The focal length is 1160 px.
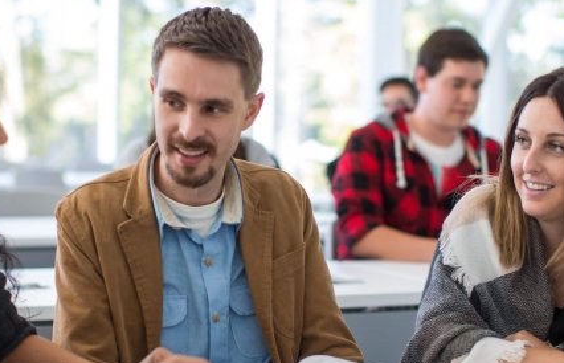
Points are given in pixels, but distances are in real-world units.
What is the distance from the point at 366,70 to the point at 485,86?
84cm

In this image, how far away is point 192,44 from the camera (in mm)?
2241

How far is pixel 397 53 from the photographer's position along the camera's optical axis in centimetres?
808

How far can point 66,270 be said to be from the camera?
2.22 meters

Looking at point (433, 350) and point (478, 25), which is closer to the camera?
point (433, 350)

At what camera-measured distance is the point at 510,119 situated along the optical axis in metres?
2.41

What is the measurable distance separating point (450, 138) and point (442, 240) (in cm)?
187

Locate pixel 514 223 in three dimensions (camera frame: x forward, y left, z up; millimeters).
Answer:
(2335, -467, -84)

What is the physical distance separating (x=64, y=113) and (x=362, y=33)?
7.02 ft

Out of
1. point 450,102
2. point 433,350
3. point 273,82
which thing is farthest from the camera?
point 273,82

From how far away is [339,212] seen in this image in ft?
13.3

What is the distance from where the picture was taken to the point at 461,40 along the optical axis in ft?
14.1

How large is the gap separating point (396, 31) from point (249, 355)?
5959 mm

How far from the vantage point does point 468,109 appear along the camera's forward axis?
4.18 meters

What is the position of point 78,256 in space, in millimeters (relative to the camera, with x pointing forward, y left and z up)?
(2219, 391, -144)

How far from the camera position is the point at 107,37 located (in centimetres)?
763

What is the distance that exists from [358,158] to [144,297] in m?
1.92

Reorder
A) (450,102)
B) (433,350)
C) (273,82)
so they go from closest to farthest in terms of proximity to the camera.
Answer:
1. (433,350)
2. (450,102)
3. (273,82)

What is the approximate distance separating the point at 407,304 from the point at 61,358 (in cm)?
140

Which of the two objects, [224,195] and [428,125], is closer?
[224,195]

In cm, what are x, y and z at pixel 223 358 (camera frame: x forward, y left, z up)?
(229, 12, -35)

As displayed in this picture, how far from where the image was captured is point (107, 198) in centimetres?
227

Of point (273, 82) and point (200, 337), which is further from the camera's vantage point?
point (273, 82)
